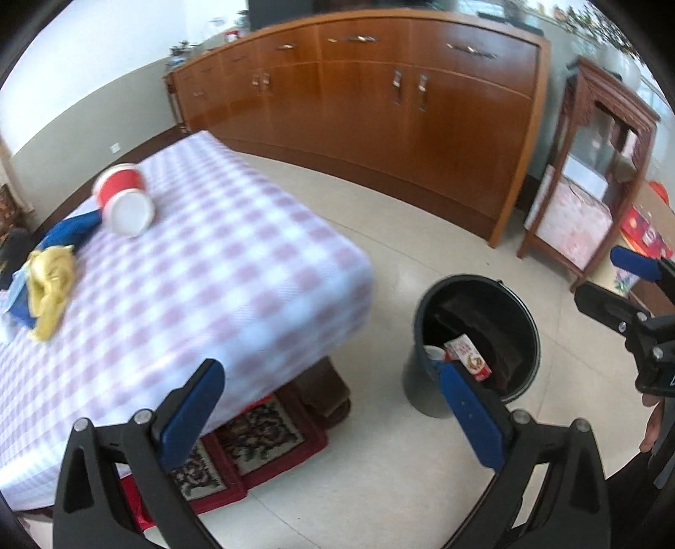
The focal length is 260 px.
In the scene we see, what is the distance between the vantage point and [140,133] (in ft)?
5.395

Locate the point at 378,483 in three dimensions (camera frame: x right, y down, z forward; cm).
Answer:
(9.9, 40.1, 41.2)

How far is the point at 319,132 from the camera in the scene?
3.223ft

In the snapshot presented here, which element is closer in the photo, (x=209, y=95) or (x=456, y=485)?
(x=456, y=485)

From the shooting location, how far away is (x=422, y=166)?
0.801 metres

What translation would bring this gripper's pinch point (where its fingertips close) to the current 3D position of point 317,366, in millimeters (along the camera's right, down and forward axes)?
(-16, 73, 213)

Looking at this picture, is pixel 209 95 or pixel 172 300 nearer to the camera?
pixel 172 300

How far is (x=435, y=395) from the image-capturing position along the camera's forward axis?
0.375 meters

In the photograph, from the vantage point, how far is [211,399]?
9.0 centimetres

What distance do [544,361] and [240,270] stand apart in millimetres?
792

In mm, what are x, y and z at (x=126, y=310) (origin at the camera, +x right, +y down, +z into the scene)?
(-155, 17, 152)

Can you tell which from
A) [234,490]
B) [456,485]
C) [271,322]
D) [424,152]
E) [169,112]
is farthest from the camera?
[169,112]

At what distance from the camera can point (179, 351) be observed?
13.0 cm

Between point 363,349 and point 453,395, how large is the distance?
1.734ft

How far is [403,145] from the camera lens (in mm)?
791

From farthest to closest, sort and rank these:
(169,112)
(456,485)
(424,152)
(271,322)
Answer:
(169,112) > (424,152) > (456,485) > (271,322)

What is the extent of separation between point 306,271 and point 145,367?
121mm

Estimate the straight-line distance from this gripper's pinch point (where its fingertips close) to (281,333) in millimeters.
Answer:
35

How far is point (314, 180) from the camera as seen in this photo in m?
1.127

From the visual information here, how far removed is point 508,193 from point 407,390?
2.208 feet

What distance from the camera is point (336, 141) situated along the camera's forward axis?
967mm

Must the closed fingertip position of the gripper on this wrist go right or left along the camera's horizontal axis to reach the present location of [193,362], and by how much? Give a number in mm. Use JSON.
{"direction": "left", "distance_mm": 79}

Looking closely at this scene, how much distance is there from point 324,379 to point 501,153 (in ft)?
2.557

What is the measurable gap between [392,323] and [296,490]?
1.525 ft

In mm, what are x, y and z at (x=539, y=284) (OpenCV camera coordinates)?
(740, -13, 690)

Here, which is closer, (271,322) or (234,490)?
(271,322)

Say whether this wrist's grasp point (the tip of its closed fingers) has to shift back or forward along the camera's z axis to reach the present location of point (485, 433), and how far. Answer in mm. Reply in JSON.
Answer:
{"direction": "back", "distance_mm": 68}
